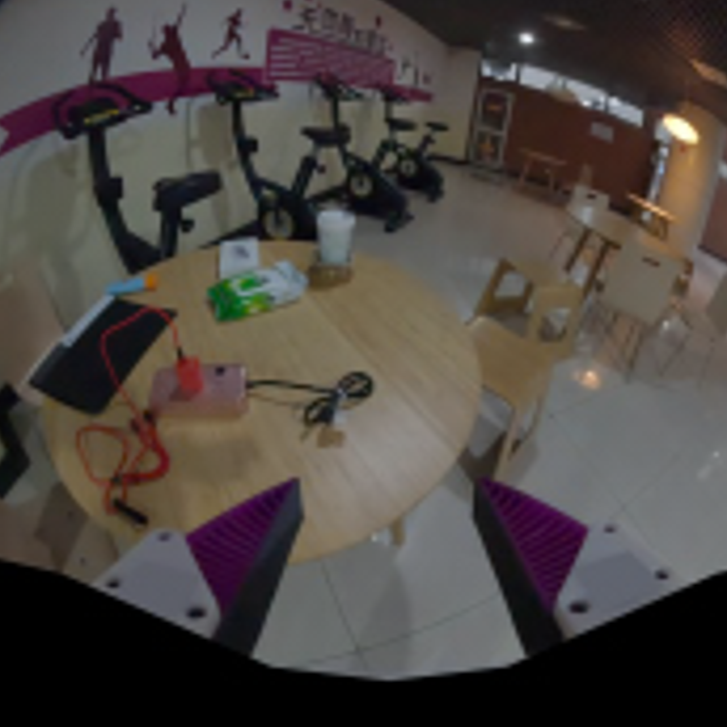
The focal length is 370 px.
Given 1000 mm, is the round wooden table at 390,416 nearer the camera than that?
yes
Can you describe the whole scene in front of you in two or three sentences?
I am facing a round, light wooden table with a pink device, red and black cables, a green and white packet, a cup and a flat dark object on it. Behind it, a row of exercise bikes stands along a wall decorated with purple sports figures. To the right, more tables and chairs stand on a shiny tiled floor.
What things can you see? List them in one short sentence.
I see a table, a pink device, red and black cables, a green and white packet, a cup, a flat dark object, chairs and exercise bikes.
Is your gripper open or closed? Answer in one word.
Open
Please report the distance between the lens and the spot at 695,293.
3345 mm
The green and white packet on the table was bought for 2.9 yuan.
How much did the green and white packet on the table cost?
2.9 yuan
